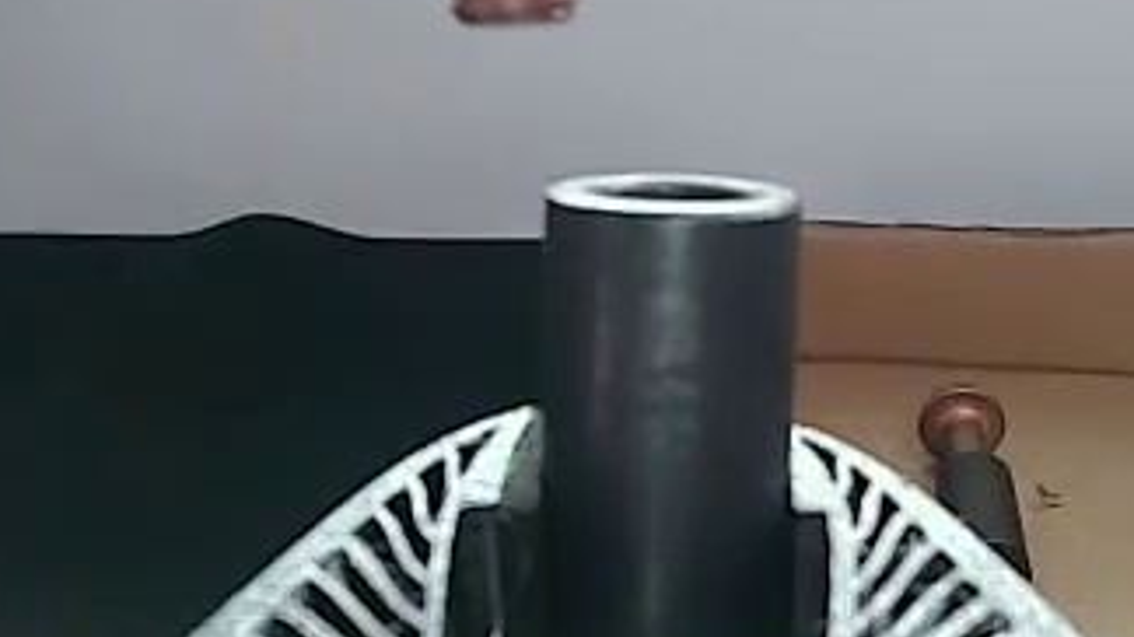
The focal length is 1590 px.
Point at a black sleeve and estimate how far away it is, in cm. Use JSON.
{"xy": [666, 337], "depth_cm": 11.4}
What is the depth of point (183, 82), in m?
0.56
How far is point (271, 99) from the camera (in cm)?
55.3
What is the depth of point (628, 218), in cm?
11.3
